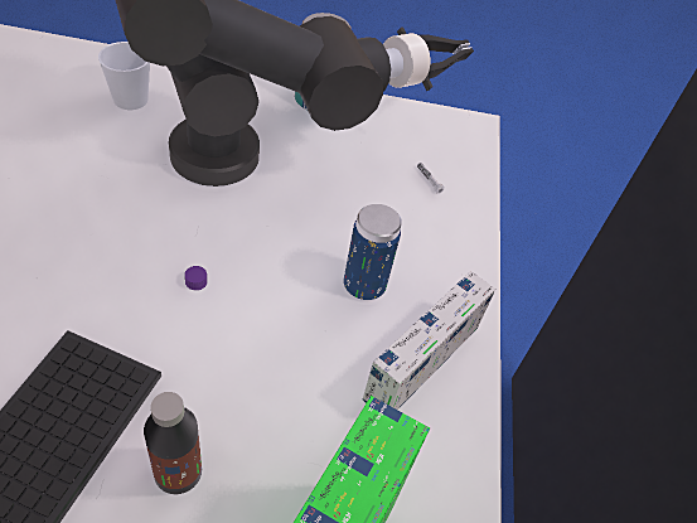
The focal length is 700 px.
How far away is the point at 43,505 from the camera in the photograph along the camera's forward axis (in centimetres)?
70.5

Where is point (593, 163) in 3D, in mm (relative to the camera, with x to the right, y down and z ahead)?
(874, -351, 2514)

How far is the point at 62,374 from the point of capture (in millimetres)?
801

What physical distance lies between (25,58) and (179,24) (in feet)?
1.624

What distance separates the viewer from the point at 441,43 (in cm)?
106.1

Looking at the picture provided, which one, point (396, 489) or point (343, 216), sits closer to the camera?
point (396, 489)

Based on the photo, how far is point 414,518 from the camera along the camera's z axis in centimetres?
76.2

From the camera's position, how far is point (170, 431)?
655 millimetres

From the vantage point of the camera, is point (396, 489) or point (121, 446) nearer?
point (396, 489)

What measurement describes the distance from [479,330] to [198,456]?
1.345 feet

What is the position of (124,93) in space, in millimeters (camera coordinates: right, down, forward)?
(-353, -264, 1102)

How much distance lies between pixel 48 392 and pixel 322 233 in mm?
422

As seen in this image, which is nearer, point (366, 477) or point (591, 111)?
point (366, 477)

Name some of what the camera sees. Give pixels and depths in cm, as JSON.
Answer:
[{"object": "box", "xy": [429, 342], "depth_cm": 80.5}, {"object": "cup", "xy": [125, 83], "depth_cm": 108.5}, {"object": "bottle", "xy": [173, 444], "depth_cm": 66.2}, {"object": "keyboard", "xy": [37, 458], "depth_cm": 73.6}]

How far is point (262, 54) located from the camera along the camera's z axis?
883mm

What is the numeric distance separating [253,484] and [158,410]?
17.7cm

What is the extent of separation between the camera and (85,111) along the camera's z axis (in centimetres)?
111.8

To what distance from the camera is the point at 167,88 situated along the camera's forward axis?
1179mm
